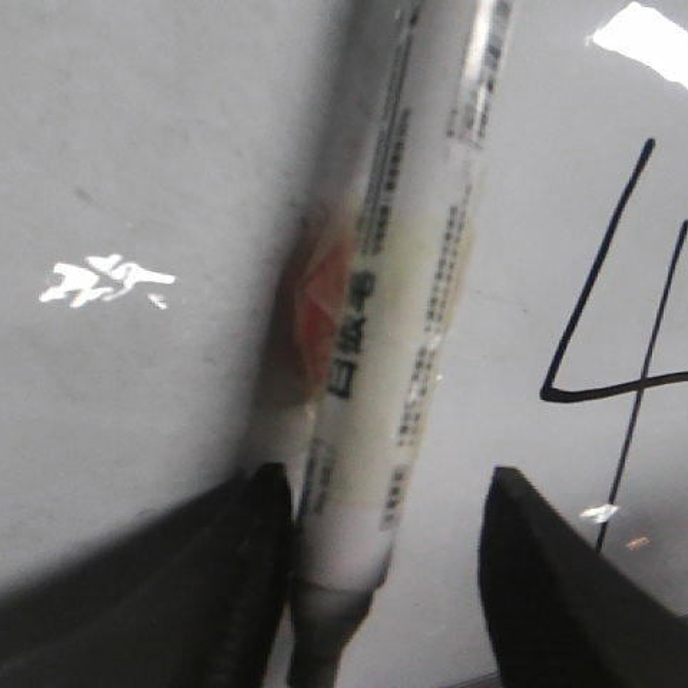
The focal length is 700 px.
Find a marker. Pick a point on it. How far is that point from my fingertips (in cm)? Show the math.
Where the fingertips would meet: pixel (386, 516), depth: about 11.6 cm
Marker: pixel (412, 228), depth: about 9.9 cm
Ahead = object depth - fingertip depth = 9.9 - 11.6 = -1.7 cm
Right of the fingertips: about 0.4 cm
Down from the fingertips: about -4.5 cm
Distance = sqrt(ahead^2 + right^2 + down^2) = sqrt((-1.7)^2 + 0.4^2 + (-4.5)^2) = 4.8 cm
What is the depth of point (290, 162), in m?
0.109
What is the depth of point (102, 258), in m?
0.098
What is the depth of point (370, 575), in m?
0.104
